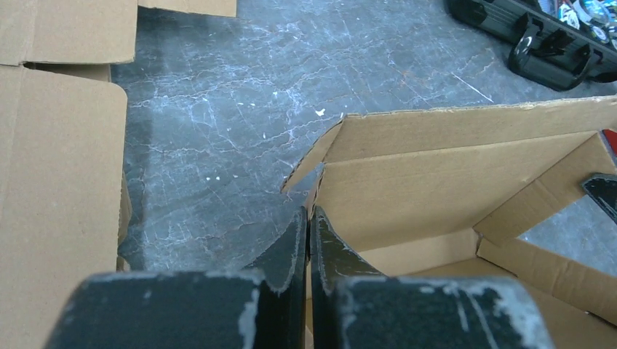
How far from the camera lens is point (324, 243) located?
0.324ft

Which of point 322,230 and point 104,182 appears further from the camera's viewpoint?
point 104,182

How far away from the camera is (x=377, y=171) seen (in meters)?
0.15

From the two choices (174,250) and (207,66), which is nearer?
(174,250)

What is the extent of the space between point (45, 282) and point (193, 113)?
0.15 m

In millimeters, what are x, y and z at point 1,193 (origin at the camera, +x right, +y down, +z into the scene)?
(-165, 10, 165)

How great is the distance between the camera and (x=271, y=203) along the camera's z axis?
0.827ft

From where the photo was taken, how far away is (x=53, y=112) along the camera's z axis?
18.1 centimetres

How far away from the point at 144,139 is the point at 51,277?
111 millimetres

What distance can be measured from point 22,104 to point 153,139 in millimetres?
76

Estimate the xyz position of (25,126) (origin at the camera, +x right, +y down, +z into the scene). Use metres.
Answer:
(-0.163, -0.027, 0.176)

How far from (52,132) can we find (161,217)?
0.08 meters

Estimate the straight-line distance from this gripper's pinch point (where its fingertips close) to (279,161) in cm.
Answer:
12.6

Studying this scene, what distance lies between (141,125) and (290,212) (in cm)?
13.3

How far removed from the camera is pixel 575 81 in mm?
466

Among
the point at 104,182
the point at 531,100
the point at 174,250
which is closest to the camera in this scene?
the point at 104,182

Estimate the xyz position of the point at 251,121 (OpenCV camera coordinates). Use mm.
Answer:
(-54, -47, 274)

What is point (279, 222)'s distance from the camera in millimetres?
249

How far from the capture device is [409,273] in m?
0.27

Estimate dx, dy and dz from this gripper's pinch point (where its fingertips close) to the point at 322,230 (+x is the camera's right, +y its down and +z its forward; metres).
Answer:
(0.005, 0.001, -0.037)

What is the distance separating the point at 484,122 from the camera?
143mm

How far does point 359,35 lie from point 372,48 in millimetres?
22

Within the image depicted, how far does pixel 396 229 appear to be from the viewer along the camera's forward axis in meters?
0.23

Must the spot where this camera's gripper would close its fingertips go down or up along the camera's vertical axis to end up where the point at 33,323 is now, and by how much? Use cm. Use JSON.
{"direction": "down", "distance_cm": 5.5}

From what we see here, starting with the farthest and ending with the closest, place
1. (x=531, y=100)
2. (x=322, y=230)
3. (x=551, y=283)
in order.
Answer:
(x=531, y=100) → (x=551, y=283) → (x=322, y=230)

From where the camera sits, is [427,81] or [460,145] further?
[427,81]

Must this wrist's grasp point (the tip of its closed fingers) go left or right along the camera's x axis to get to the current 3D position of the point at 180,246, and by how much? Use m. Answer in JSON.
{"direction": "left", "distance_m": 0.090}
